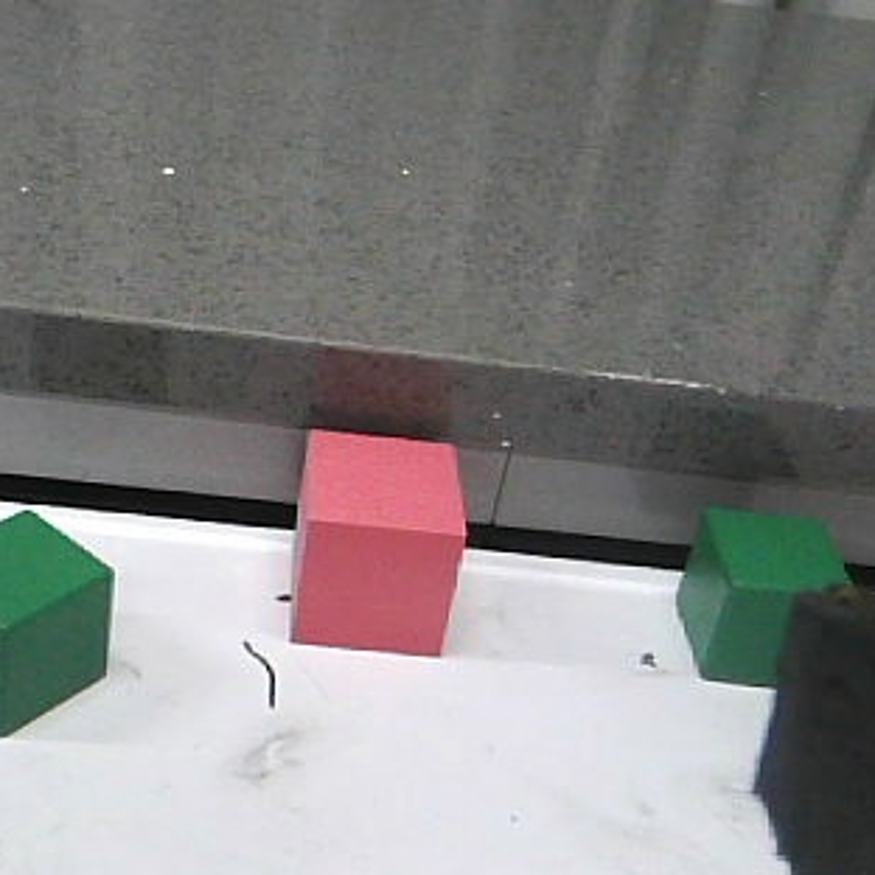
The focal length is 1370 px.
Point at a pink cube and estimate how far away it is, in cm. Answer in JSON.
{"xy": [382, 517], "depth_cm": 50.3}
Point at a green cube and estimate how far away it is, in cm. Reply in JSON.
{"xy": [15, 601], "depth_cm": 45.8}
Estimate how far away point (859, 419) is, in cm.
55.4
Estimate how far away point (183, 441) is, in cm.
57.1
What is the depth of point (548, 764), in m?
0.489
